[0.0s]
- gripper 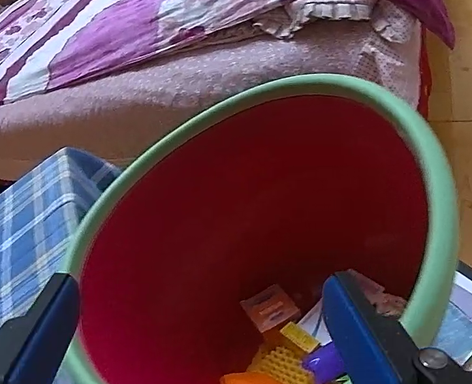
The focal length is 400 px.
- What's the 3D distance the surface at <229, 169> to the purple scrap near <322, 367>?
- 0.193 meters
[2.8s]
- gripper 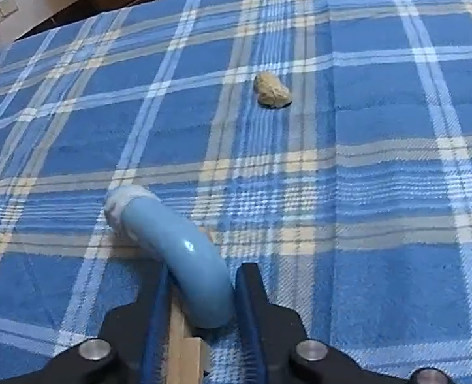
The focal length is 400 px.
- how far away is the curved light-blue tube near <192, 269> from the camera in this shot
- 0.116 meters
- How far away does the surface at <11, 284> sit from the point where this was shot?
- 0.168 meters
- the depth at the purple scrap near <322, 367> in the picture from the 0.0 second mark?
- 0.327 meters
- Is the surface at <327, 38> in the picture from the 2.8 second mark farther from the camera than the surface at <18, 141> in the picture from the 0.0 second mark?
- no
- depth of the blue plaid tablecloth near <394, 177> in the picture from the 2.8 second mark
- 0.150 meters
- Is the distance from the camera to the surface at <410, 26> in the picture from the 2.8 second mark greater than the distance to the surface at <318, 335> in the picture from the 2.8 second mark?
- yes
